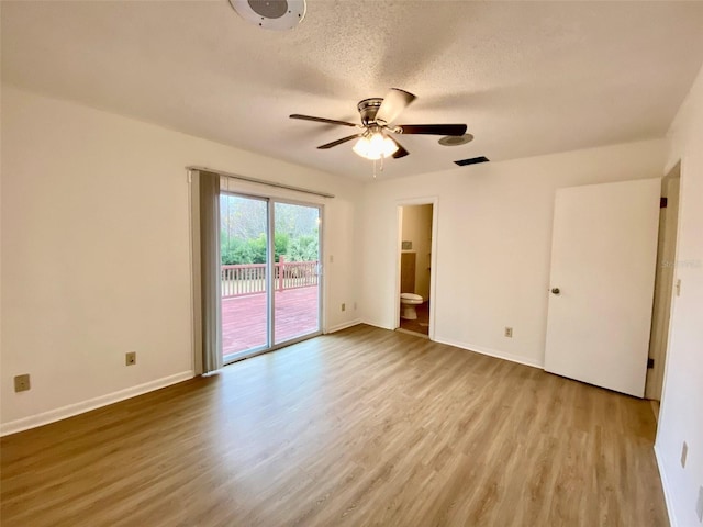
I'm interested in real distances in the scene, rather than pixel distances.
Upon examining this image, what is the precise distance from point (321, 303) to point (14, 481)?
307 cm

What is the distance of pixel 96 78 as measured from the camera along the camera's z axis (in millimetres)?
1804

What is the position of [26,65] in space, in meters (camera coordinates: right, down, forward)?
(-1.88, -1.15, 1.67)

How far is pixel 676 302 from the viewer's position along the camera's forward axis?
6.10 feet

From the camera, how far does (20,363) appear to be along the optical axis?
201 cm

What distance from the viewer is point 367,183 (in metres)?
4.71

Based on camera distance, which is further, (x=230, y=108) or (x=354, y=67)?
(x=230, y=108)

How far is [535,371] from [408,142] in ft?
9.14

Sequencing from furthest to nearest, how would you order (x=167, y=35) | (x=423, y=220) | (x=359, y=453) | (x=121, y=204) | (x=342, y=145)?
1. (x=423, y=220)
2. (x=342, y=145)
3. (x=121, y=204)
4. (x=359, y=453)
5. (x=167, y=35)

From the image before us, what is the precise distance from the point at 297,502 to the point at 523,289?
121 inches

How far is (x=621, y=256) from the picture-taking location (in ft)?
8.67

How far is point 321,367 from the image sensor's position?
313cm

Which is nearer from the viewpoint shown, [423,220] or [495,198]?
[495,198]

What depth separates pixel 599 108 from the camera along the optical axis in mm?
2045

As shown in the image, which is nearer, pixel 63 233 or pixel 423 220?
pixel 63 233

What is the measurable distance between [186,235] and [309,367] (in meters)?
1.84

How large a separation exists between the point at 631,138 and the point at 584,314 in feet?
5.44

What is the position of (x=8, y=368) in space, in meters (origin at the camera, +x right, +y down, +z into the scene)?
(-2.35, 0.72, 1.98)

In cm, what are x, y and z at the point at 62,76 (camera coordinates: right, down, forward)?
(-179, -116, 178)

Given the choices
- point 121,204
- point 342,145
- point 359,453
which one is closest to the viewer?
point 359,453

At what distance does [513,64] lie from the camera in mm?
1571

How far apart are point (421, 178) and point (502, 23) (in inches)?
112

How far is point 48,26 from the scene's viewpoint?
1367mm
